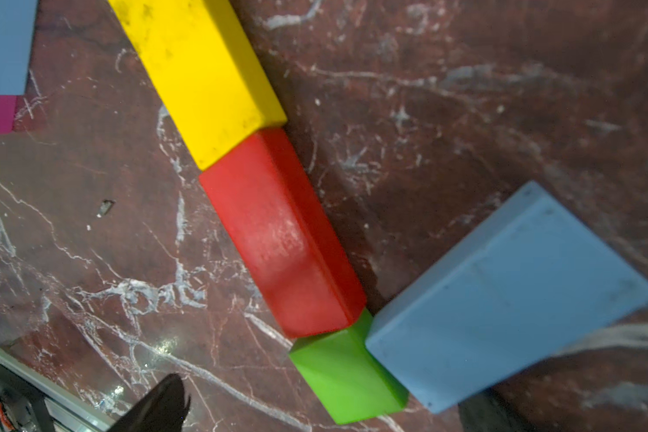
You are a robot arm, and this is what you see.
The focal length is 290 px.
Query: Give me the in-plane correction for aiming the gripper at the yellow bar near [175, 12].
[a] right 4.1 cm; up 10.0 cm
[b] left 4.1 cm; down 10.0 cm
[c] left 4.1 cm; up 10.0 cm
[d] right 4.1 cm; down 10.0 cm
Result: [c]
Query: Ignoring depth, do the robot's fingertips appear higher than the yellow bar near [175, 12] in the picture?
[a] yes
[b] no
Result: [b]
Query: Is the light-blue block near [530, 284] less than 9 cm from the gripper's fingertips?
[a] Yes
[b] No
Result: [a]
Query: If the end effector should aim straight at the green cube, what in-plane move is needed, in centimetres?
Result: right 1.1 cm; up 0.0 cm
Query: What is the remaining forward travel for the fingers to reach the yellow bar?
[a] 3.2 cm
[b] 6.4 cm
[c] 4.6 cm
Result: [a]
